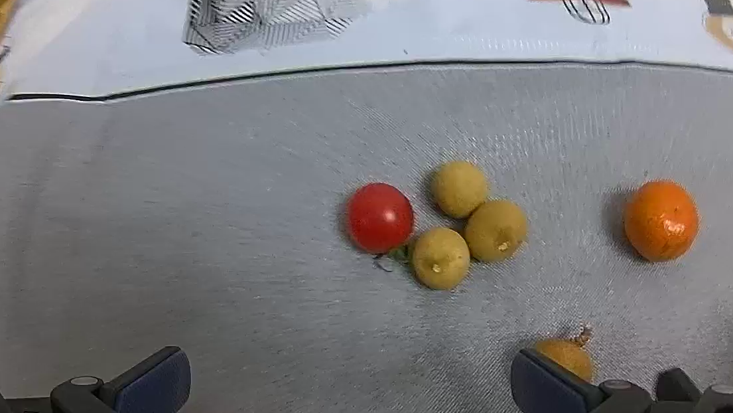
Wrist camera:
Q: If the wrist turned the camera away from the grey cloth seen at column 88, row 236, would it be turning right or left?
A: Right.
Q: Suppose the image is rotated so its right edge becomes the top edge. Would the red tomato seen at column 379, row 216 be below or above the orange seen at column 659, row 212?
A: Below.
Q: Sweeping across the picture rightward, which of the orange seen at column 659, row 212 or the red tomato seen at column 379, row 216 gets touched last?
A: The orange.
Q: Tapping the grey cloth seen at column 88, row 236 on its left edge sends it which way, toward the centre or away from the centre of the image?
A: Toward the centre.
